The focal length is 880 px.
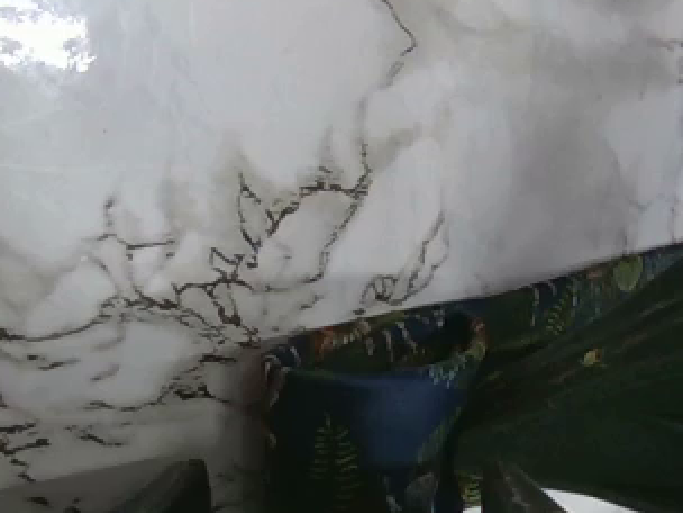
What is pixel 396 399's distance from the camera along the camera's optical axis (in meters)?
0.14

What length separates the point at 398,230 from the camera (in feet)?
0.59

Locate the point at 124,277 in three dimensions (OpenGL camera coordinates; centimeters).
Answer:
(-3.4, -0.4, -13.8)

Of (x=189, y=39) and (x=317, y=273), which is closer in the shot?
(x=189, y=39)

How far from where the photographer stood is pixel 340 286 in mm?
170

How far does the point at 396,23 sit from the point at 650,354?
7.7 cm

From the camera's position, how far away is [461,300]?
0.641 feet

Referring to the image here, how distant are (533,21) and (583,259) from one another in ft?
0.20

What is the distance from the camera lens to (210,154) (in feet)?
0.48

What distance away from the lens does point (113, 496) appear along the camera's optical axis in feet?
0.46

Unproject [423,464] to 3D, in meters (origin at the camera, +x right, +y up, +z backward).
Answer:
(0.014, -0.035, -0.143)

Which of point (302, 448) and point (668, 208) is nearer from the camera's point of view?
point (302, 448)

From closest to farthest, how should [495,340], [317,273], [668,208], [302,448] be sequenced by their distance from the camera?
1. [302,448]
2. [317,273]
3. [495,340]
4. [668,208]

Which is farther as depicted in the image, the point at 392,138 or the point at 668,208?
the point at 668,208

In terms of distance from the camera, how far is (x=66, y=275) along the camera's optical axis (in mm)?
131

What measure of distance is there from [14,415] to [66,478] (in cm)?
1.4

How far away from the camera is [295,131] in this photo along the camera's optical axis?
15.7cm

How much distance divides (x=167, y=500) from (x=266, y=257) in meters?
0.05

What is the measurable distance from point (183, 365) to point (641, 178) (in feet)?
0.49

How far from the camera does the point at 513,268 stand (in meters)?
0.21

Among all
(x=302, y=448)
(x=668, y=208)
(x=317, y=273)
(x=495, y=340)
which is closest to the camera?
(x=302, y=448)

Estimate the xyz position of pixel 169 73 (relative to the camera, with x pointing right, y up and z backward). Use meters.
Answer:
(-0.026, 0.027, -0.140)

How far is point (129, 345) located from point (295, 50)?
0.06m
